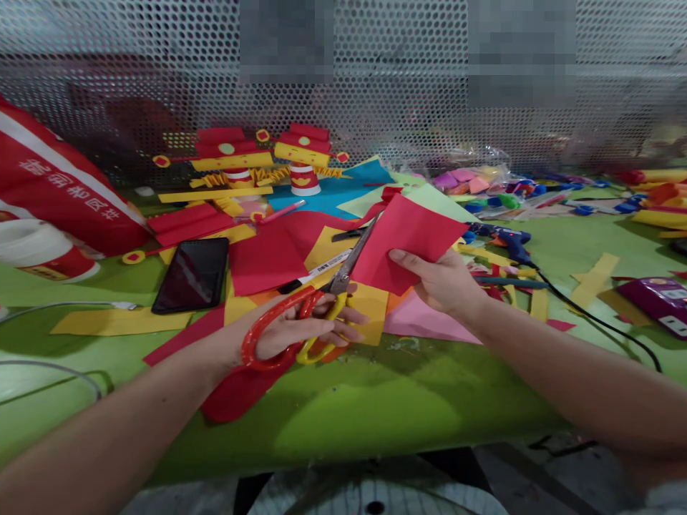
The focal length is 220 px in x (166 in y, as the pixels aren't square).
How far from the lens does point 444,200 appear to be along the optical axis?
0.443 metres

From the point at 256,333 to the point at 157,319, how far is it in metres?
0.200

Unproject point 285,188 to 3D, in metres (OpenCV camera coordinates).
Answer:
(-0.140, -0.219, 0.544)

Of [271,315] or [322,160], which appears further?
[322,160]

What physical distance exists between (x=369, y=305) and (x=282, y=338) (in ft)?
0.460

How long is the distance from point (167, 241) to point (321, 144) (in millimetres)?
364

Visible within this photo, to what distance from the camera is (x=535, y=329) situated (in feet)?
0.629

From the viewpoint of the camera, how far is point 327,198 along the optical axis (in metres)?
0.503

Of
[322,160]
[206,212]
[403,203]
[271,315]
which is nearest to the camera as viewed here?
[271,315]

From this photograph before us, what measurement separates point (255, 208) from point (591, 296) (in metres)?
0.608

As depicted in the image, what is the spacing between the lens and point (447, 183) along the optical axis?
545 mm

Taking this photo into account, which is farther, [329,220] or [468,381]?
[329,220]

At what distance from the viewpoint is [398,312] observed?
0.281 meters

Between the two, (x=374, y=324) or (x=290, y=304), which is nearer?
(x=290, y=304)

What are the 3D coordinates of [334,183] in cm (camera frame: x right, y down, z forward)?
(-2.3, -23.8, 55.0)

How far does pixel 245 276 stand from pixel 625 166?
107.8cm

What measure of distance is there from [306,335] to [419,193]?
0.402 meters

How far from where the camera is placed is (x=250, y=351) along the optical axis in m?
0.161

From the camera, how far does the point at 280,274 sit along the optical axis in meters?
0.318

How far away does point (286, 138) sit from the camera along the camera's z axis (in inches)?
17.33

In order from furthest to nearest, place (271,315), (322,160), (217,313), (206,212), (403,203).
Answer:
(322,160)
(206,212)
(217,313)
(403,203)
(271,315)

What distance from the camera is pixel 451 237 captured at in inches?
9.01

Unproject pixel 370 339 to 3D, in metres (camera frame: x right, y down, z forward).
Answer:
(0.029, 0.117, 0.238)
